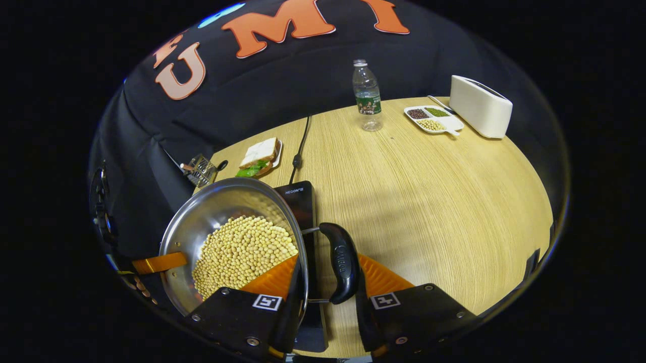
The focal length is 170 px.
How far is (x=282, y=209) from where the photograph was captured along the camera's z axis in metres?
0.155

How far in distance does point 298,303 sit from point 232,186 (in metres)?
0.194

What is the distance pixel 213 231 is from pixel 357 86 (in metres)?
0.460

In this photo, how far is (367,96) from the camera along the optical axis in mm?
324

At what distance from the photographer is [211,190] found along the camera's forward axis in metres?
0.214

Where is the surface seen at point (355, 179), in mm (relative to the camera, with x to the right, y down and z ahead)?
(64, -13, 328)

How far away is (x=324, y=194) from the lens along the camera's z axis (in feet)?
1.066

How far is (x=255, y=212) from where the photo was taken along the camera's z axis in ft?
0.742

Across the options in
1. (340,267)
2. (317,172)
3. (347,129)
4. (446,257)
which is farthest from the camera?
(347,129)

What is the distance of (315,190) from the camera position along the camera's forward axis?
1.106ft

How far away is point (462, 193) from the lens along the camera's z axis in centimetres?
22.3

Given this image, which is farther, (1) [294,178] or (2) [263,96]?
(2) [263,96]

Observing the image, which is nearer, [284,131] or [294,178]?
[294,178]

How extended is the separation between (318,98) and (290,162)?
356 millimetres

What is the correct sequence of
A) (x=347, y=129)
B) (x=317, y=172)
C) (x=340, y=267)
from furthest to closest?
1. (x=347, y=129)
2. (x=317, y=172)
3. (x=340, y=267)

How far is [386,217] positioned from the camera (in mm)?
255

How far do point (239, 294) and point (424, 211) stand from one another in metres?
0.281

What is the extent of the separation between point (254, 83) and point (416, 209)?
664mm

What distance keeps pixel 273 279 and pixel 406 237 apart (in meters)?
0.212

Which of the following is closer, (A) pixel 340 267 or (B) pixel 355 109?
(A) pixel 340 267

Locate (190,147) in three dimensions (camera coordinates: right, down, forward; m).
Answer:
(-0.701, -0.221, 0.610)

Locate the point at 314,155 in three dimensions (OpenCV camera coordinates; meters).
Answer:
(-0.025, -0.087, 0.412)

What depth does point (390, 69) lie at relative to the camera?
44.4 cm
